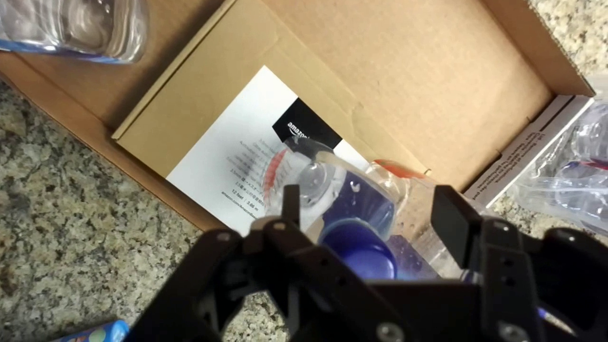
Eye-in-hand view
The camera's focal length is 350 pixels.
pixel [378, 73] observed depth (cm)	32.9
dist the white label at pixel [223, 156] to pixel [105, 132] (cm)	10.1
pixel [518, 17] depth from viewpoint (cm)	31.0
the white label at pixel [223, 156] z distance from camera (cm)	30.4
